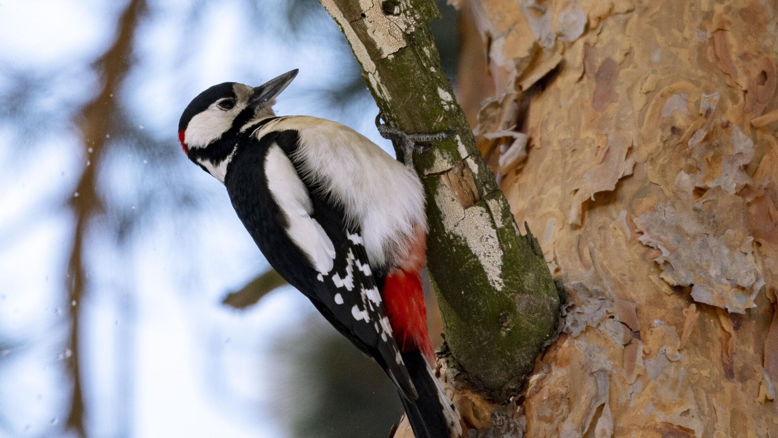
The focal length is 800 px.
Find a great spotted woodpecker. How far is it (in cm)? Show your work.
Position in the image: (330, 228)
Opposite edges: (225, 85), (458, 434)
Size in pixels = sqrt((458 - 225)**2 + (434 - 85)**2) = 420 px
True size ~ 19.5 cm
Depth = focal length * true size / size in pixels = 800 * 19.5 / 420 = 37.1 cm
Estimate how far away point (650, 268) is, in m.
0.37
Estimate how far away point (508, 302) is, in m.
0.34
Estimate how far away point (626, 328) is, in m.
0.35
